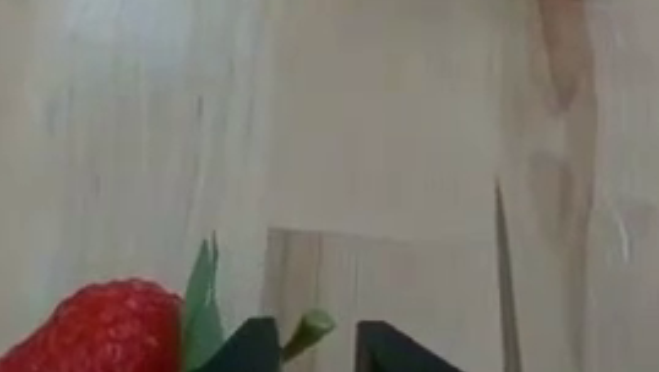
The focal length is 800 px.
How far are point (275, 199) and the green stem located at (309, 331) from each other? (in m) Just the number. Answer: 0.03
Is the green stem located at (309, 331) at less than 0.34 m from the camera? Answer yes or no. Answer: Yes
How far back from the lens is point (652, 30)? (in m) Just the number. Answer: 0.18
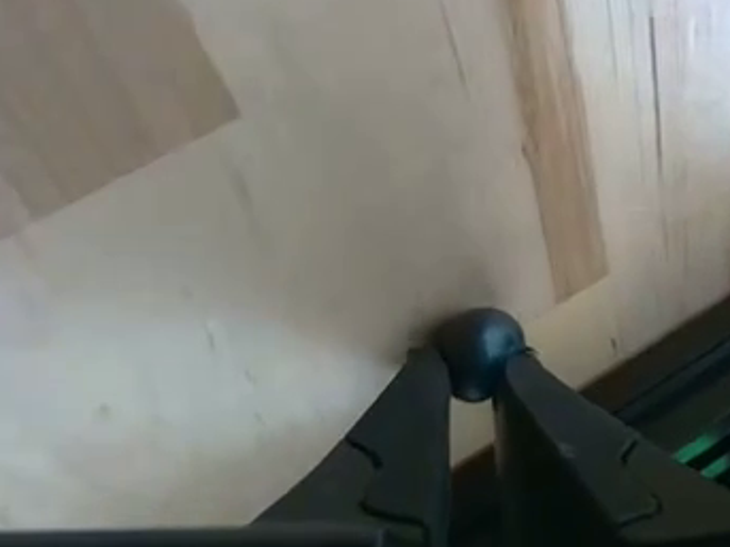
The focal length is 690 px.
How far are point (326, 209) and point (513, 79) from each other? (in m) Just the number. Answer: 0.03
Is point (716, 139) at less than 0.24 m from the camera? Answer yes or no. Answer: Yes
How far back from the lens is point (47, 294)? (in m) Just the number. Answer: 0.09
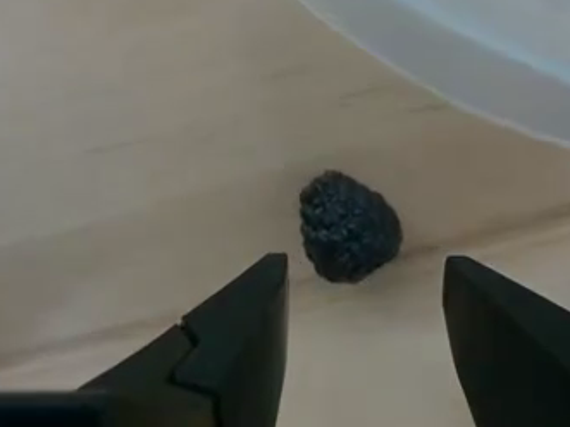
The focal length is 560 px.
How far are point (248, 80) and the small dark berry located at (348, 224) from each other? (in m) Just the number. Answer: 0.05
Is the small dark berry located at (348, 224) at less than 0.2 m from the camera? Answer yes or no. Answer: Yes
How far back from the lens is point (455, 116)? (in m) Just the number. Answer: 0.15
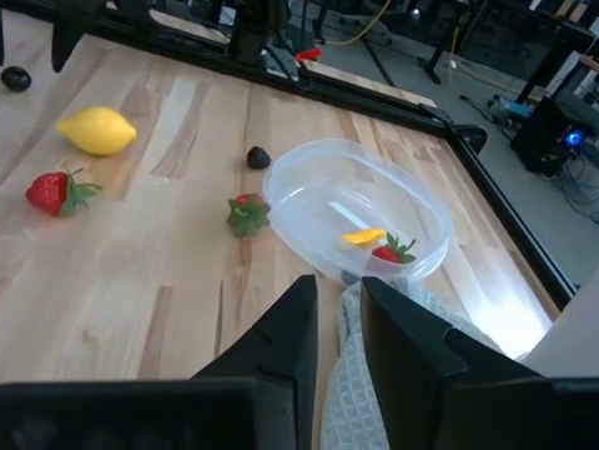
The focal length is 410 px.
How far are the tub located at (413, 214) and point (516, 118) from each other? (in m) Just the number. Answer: 3.95
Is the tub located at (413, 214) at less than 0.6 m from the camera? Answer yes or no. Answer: Yes
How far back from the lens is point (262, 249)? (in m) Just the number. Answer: 0.35
